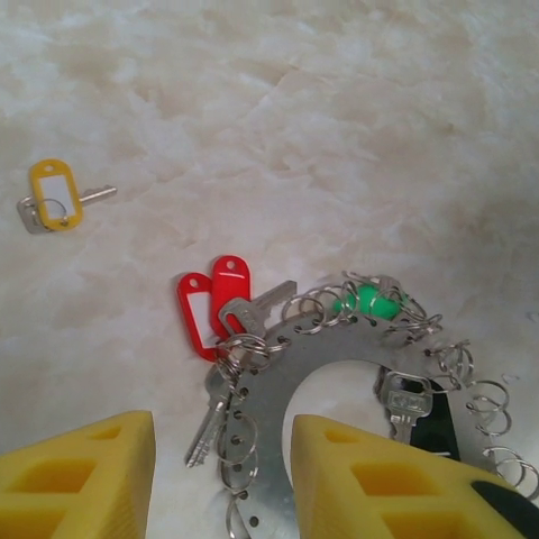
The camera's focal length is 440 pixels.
lateral move to align with the key at (405, 393) (centimetres): 9.6 right
fingertip distance (the yellow tag) (centimetres): 18.2
lens-to-key at (405, 393) distance (centimetres): 23.1
